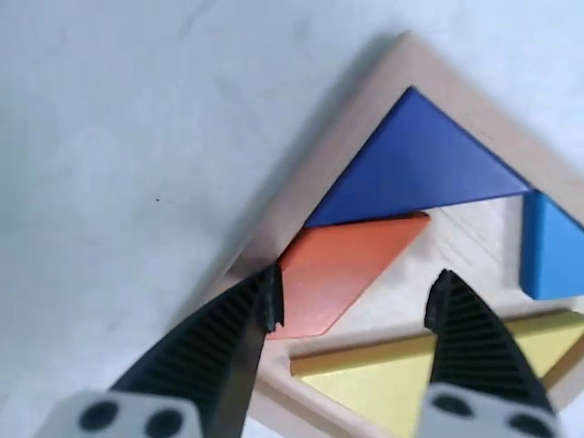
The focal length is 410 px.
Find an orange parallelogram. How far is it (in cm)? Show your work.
Position in the image: (342, 275)
Opposite edges: (301, 232), (364, 291)
Size in pixels = √((364 − 301)² + (291 − 232)²) = 86 px
Physical size ≈ 2.8 cm
Distance = focal length × physical size ÷ size in pixels = 410 × 2.8 ÷ 86 = 13.3 cm
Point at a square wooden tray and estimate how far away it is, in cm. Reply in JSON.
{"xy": [275, 213], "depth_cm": 12.0}
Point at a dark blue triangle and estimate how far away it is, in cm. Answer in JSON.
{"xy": [420, 168], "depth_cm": 11.8}
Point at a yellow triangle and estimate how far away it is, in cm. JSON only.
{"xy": [411, 370], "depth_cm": 14.1}
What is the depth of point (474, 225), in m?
0.131
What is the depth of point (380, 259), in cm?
12.7
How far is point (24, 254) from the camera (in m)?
0.128
